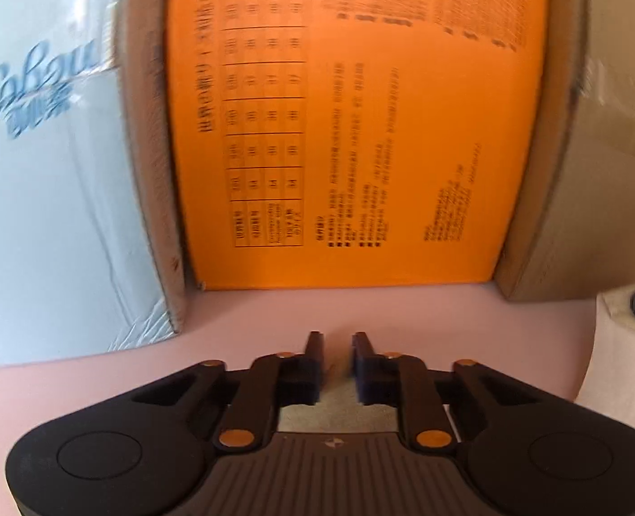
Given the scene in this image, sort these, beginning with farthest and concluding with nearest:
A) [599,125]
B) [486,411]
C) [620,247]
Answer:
1. [620,247]
2. [599,125]
3. [486,411]

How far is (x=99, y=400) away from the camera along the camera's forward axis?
0.134 meters

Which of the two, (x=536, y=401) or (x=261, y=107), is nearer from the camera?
(x=536, y=401)

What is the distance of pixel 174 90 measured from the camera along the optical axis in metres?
0.141

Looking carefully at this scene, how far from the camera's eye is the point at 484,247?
0.201 m

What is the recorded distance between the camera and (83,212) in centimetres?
11.5

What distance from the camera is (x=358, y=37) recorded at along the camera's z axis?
0.134 meters

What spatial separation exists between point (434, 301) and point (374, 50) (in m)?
0.152

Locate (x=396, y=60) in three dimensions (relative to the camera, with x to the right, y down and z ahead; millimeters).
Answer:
(37, -97, 140)

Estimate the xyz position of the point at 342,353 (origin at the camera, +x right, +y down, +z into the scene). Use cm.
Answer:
(1.3, 5.0, 17.1)

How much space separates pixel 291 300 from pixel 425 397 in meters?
0.136

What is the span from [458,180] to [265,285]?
0.433 ft

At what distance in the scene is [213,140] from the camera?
0.517 feet

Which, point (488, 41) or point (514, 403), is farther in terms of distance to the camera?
point (488, 41)

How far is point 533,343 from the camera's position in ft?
0.562

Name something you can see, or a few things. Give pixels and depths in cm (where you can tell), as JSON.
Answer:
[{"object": "beige garment", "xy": [627, 381]}, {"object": "pink table", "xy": [406, 313], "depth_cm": 19.5}]

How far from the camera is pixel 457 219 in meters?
0.189

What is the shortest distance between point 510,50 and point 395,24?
6.6 cm
